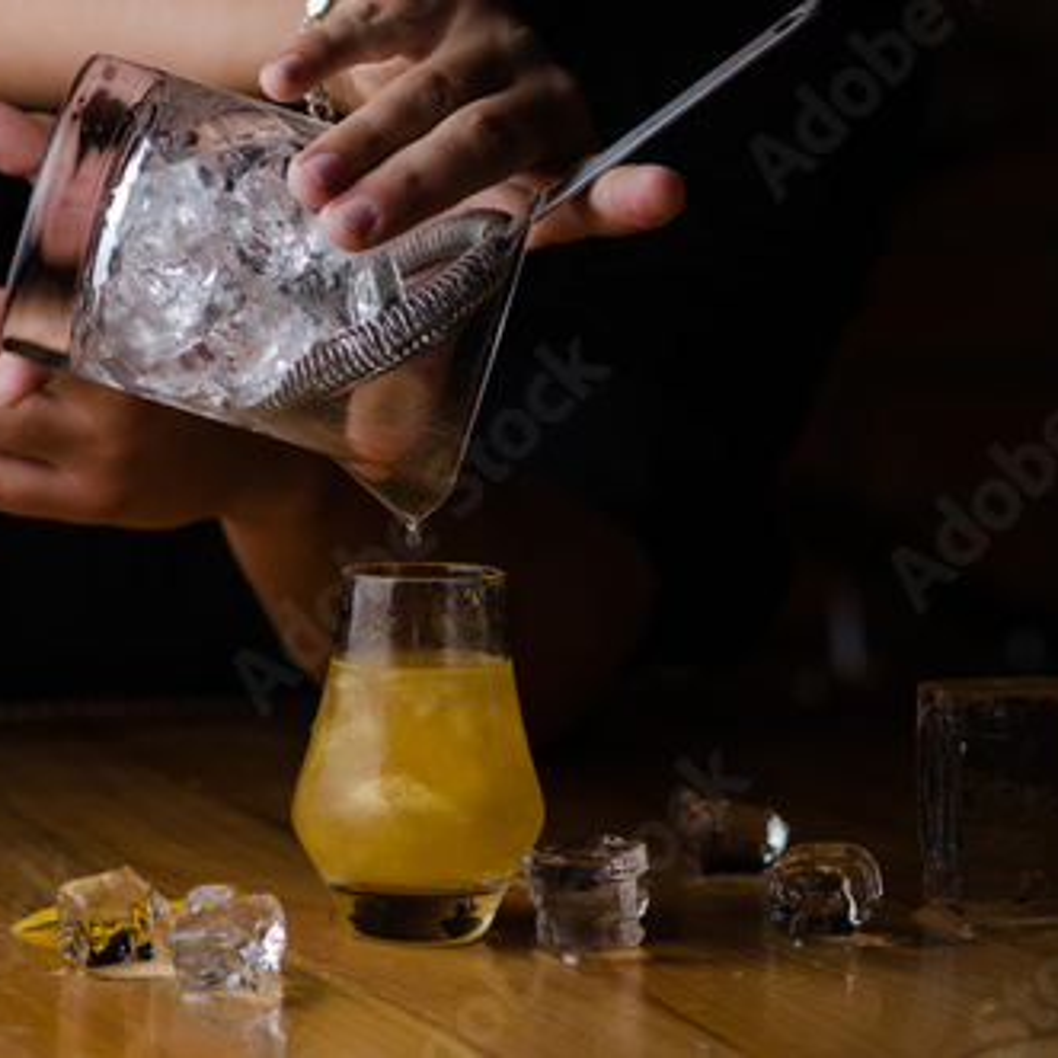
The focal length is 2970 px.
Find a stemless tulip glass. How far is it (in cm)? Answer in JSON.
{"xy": [420, 755], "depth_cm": 73.6}
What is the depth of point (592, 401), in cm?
105.3
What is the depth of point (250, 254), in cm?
70.0
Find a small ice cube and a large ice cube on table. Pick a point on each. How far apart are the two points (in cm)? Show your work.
Small ice cube: at (589, 896), depth ≈ 72.6 cm
Large ice cube on table: at (1021, 800), depth ≈ 76.2 cm
Offset across the image ≈ 11.4 cm
Depth offset = 76.2 - 72.6 = 3.6 cm
Distance = √(offset across the image² + depth offset²) = √(11.4² + 3.6²) = 12.0 cm
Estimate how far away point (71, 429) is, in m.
0.84
